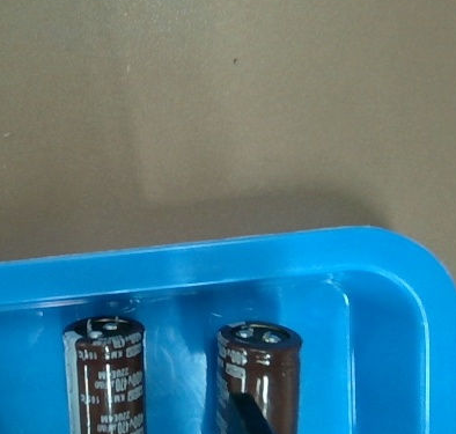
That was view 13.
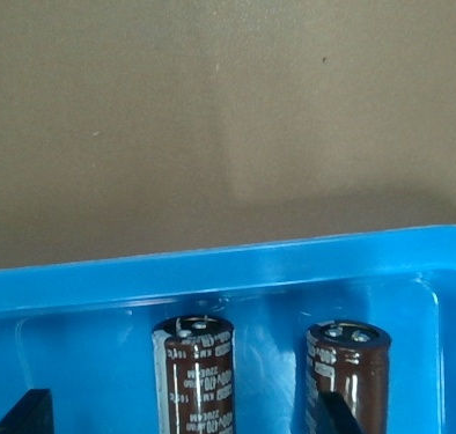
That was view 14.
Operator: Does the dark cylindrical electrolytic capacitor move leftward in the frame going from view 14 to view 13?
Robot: yes
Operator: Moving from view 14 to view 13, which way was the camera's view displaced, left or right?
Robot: right
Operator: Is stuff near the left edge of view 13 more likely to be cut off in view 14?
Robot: no
